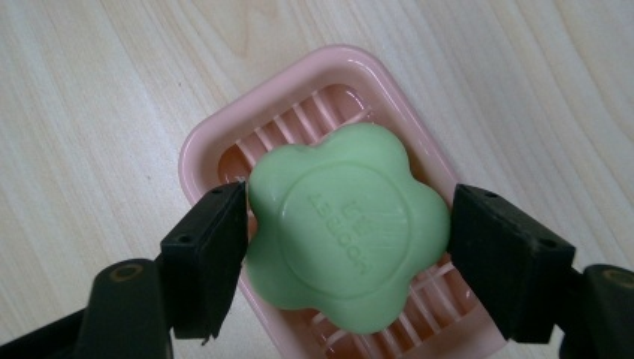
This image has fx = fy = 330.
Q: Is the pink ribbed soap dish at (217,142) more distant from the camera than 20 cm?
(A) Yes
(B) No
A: (B)
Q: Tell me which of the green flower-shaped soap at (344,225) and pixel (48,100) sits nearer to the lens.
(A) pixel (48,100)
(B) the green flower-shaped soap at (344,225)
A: (B)
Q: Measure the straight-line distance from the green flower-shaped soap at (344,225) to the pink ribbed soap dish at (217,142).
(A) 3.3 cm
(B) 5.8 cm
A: (B)
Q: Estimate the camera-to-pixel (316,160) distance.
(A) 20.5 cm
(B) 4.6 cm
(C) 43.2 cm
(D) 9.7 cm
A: (D)
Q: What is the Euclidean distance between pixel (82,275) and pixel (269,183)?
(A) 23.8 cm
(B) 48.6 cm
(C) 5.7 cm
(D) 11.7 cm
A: (D)
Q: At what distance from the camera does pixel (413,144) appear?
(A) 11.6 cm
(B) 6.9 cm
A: (A)
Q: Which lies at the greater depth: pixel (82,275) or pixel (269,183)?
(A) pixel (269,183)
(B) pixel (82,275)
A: (B)
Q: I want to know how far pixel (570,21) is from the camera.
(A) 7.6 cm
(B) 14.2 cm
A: (B)
